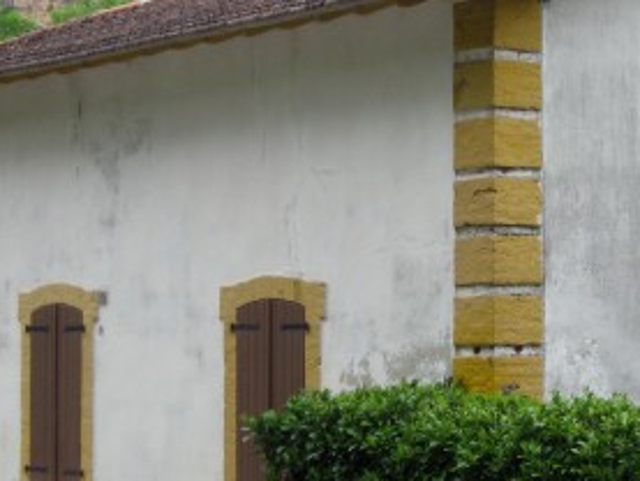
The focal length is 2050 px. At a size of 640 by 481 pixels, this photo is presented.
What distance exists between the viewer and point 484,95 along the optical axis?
13516mm

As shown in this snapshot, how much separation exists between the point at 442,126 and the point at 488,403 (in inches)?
96.5

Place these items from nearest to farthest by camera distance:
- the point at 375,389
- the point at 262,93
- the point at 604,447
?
the point at 604,447 < the point at 375,389 < the point at 262,93

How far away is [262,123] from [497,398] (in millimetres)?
4100

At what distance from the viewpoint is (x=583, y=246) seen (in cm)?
1377

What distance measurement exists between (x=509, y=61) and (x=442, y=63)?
1.90 ft

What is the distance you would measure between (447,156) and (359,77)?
1.26 meters

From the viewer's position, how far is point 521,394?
13037 mm

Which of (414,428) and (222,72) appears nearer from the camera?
(414,428)

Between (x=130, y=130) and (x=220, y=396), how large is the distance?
259 cm

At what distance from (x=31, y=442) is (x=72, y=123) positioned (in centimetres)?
286

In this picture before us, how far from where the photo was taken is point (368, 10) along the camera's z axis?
14.2 m

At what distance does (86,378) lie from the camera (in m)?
17.5

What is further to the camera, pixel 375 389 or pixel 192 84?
pixel 192 84

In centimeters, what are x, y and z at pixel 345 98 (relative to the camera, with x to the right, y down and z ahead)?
(19, -103, 1494)

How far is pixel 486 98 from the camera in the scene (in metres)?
13.5

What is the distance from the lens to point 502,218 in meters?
13.4

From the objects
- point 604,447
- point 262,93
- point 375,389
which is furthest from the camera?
point 262,93

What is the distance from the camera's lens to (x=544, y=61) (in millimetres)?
13708

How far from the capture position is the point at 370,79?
14670mm

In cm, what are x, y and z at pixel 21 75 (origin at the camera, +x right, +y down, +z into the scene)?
(-251, -139, 1750)

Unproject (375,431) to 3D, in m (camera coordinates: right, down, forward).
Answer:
(0.34, 1.17, 12.60)
